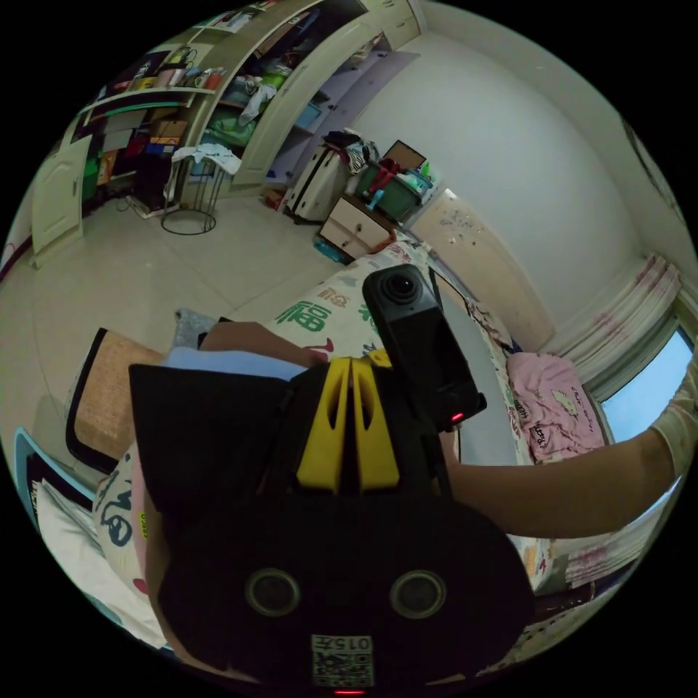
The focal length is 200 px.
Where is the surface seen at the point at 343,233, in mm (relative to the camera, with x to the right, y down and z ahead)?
(-85, -1213, 1782)

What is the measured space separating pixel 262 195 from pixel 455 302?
2.691m

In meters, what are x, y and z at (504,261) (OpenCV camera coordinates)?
(1.778, -1.111, 1.819)

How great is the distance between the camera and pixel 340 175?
1.664 m

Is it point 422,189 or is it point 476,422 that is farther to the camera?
point 422,189

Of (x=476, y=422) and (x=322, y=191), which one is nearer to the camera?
(x=476, y=422)

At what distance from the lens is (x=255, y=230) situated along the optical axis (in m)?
1.599

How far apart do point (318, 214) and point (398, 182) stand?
1020mm

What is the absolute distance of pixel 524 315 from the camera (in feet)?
6.647

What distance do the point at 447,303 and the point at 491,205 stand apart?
1.566 meters

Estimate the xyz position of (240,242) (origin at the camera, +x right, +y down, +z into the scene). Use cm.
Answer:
(-94.9, -97.0, 141.4)

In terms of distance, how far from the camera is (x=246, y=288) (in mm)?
1219

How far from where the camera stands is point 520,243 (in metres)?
1.634

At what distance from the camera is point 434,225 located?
190.1cm

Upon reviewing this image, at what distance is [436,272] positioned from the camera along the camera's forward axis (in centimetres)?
176.4

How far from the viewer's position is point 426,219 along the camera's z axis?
189.3cm

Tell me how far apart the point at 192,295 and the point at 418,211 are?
2.300 m

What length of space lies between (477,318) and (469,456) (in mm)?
1527

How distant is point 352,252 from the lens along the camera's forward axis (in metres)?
1.879

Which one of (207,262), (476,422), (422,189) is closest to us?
(476,422)

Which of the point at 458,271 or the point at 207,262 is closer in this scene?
the point at 207,262

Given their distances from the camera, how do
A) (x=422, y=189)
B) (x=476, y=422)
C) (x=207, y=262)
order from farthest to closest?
(x=422, y=189) > (x=207, y=262) > (x=476, y=422)

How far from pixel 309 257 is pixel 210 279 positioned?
98.8 cm
